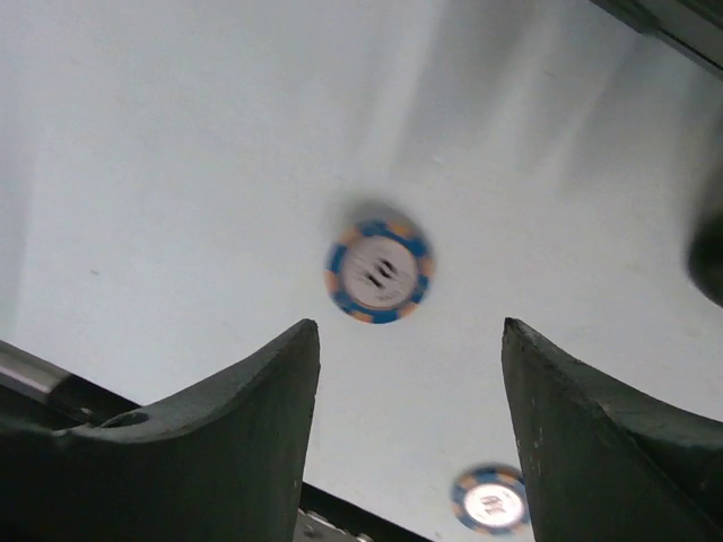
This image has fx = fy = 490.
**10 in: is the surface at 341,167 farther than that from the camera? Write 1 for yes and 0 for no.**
0

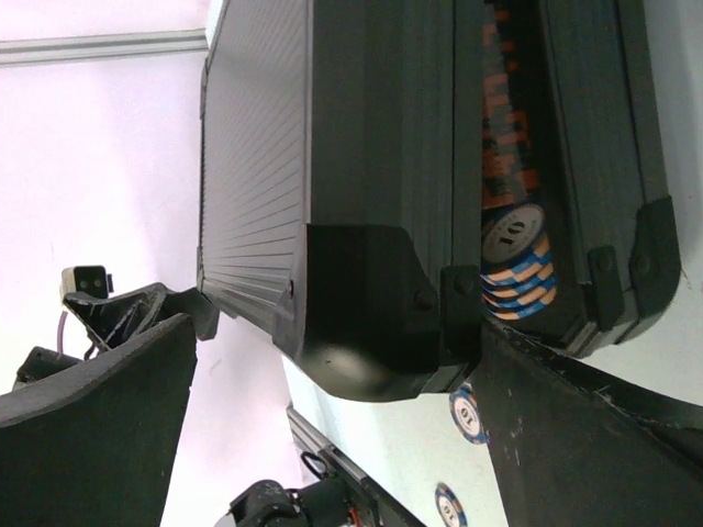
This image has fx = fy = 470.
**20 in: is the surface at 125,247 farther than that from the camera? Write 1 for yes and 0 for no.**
1

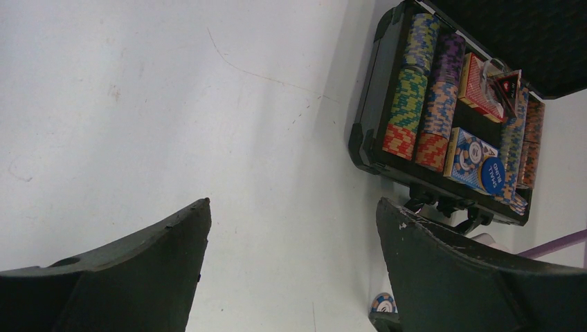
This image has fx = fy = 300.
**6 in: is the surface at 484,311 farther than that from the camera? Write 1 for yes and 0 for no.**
0

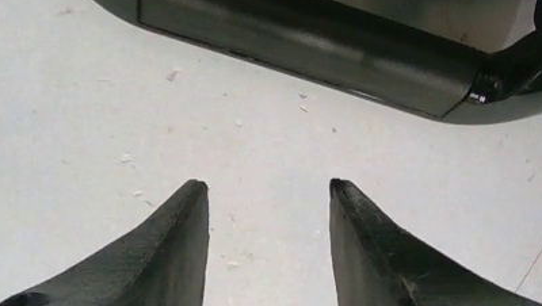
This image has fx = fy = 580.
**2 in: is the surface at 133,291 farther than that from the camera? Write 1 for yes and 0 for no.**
1

